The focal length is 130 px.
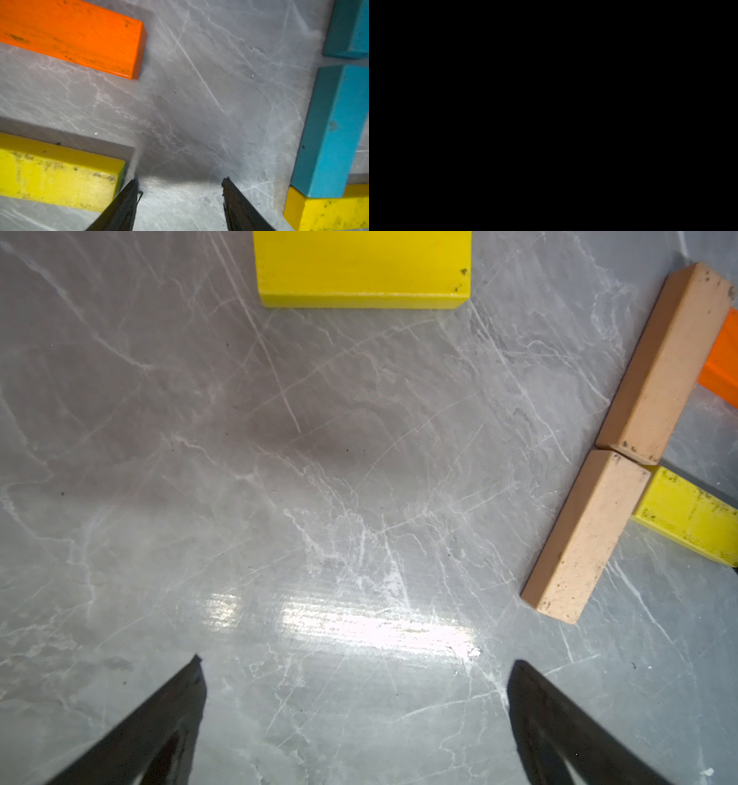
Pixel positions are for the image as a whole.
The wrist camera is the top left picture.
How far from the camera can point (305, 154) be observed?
0.100 metres

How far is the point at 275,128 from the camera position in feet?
0.337

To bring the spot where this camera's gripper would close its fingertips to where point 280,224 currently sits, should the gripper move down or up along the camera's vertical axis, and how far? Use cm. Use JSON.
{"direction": "down", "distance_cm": 4.5}

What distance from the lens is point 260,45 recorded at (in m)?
0.091

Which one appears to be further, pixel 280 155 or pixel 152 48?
pixel 280 155

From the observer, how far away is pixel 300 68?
96mm

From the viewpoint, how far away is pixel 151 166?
0.099 m

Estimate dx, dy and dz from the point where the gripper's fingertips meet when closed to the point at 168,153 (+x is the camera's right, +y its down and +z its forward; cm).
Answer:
(-1.0, -2.1, 0.4)

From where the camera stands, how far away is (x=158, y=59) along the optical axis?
0.284ft

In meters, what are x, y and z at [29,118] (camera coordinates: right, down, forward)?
(-0.101, 0.004, 0.086)

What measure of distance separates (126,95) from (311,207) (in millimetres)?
159

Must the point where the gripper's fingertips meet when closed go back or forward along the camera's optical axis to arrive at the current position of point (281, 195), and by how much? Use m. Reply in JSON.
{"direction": "forward", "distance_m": 0.019}

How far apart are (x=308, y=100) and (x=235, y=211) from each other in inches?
3.76

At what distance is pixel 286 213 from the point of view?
0.373 feet

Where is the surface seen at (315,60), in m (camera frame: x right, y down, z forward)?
(0.100, -0.036, 0.096)

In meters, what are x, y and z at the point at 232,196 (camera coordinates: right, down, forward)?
(0.031, 0.046, 0.077)

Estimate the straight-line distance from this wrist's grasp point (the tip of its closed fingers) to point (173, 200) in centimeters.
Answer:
2.1

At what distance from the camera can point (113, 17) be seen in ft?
0.220

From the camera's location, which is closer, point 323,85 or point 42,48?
point 42,48

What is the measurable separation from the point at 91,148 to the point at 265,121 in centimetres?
13.1

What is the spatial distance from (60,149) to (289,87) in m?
0.167

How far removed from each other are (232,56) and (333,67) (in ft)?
0.219

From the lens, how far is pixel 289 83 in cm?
9.7

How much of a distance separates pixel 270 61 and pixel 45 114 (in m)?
0.159
